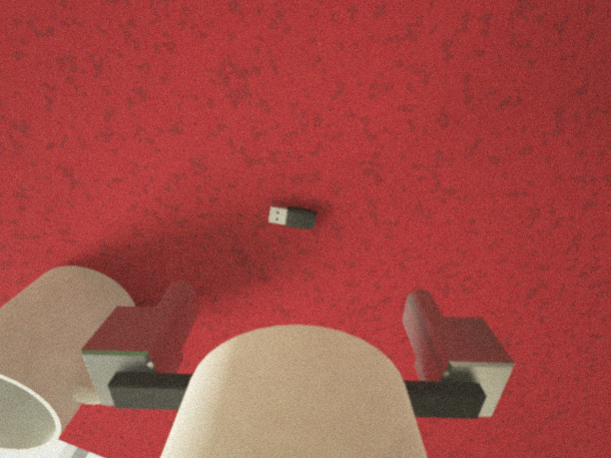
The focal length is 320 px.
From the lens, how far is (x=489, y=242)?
0.786ft

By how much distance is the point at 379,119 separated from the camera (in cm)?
20.2

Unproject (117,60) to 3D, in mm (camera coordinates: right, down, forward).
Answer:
(-111, -99, 191)

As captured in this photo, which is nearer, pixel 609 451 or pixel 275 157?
pixel 275 157

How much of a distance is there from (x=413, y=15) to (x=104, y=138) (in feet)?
0.666

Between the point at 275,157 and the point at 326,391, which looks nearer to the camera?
the point at 326,391

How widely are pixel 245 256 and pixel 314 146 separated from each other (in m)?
0.102

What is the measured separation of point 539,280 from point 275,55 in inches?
10.14

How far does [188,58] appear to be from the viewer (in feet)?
0.621

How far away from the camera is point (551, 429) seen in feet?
1.122

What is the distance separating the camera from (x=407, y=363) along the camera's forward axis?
0.302 m

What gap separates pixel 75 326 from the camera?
8.73 inches

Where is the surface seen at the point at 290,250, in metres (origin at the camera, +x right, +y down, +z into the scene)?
(-0.012, 0.017, 0.248)

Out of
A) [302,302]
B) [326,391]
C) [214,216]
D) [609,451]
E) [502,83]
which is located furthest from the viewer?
[609,451]

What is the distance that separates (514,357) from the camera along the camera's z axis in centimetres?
29.4

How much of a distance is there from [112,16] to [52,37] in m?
0.039

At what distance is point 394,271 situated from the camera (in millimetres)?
254
